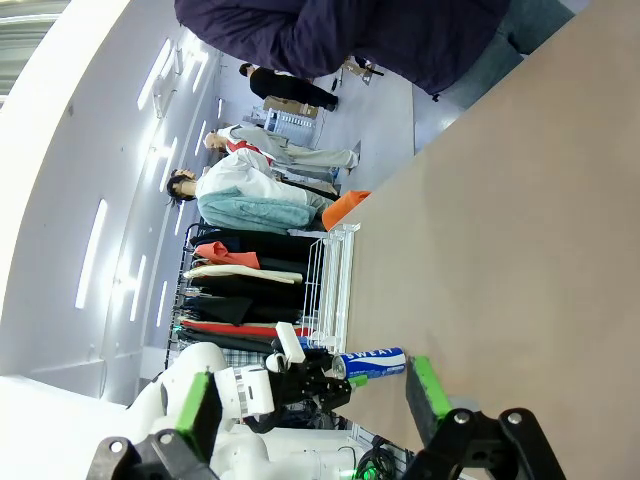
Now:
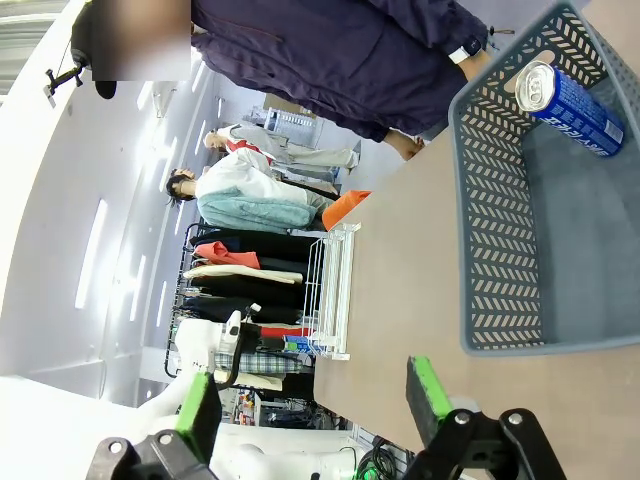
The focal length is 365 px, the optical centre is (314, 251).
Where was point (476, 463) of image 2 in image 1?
on the gripper
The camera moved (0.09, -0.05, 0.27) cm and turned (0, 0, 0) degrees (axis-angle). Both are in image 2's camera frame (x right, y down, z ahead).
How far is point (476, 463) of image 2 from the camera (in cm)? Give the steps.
Match in image 1: it moves with the camera, so can't triangulate
Estimated depth: about 8.6 cm
